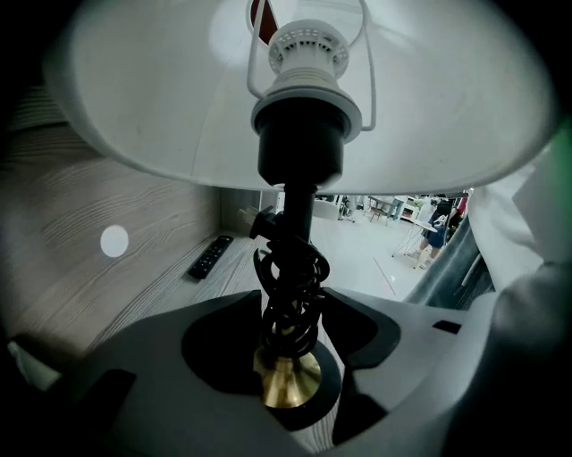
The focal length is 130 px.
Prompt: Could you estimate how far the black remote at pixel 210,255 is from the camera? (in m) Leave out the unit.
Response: 0.284

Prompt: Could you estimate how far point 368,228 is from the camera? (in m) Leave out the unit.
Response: 3.218

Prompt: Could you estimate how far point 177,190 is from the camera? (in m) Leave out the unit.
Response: 0.231

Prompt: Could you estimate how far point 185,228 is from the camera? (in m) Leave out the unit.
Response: 0.275

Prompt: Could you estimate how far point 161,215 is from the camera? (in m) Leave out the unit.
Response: 0.204

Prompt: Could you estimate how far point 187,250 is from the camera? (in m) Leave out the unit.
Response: 0.289

